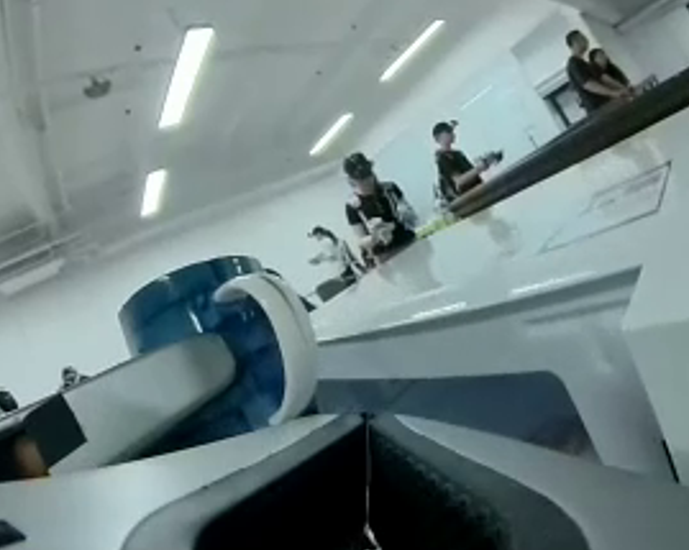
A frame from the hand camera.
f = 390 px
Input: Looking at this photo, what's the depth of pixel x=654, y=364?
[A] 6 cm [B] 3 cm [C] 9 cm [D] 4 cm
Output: A
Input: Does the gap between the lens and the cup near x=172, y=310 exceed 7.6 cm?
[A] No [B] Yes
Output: B
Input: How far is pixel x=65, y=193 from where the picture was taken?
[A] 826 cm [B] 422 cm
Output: B
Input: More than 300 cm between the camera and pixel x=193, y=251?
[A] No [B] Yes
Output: B
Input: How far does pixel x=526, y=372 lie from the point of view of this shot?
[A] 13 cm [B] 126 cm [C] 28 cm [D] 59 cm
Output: A
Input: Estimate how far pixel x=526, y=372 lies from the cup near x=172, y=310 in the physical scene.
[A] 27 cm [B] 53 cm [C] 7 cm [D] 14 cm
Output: D
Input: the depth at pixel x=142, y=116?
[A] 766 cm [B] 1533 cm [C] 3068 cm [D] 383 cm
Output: D
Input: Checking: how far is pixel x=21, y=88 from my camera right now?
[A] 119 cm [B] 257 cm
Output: B
